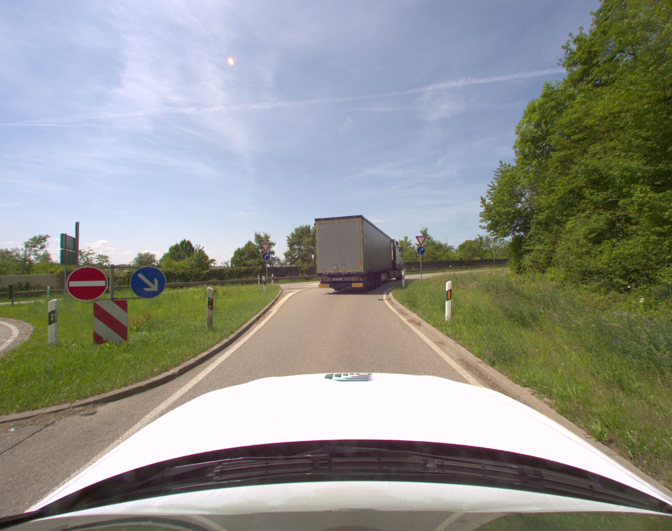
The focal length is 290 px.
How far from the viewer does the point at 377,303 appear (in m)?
11.1

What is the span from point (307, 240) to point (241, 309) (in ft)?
124

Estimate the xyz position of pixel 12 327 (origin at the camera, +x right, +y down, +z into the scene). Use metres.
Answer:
(-10.64, 2.01, 9.95)

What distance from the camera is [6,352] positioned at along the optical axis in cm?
640

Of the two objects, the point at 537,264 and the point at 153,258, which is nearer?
the point at 537,264

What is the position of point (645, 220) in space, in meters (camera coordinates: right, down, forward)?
(9.64, -1.39, 8.81)

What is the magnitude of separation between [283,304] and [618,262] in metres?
12.2

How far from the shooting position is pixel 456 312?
8.14m

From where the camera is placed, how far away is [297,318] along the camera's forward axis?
8.46 m

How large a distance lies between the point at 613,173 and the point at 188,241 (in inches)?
2391

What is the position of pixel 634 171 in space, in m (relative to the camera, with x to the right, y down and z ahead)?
(9.22, -2.86, 8.74)

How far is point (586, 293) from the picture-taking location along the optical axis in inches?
406

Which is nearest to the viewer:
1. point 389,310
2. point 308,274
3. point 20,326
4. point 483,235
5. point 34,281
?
point 389,310

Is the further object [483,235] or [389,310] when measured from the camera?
[483,235]

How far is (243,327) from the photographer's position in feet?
22.8

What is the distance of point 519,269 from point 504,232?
3134mm

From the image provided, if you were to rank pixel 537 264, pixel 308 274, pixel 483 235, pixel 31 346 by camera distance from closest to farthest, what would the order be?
1. pixel 31 346
2. pixel 537 264
3. pixel 308 274
4. pixel 483 235

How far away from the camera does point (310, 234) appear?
5299 centimetres

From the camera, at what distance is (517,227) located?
70.1 feet

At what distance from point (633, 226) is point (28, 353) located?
50.8 feet

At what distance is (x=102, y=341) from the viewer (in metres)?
5.42

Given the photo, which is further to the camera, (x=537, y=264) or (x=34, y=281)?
(x=34, y=281)

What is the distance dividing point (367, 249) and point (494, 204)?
1537 centimetres
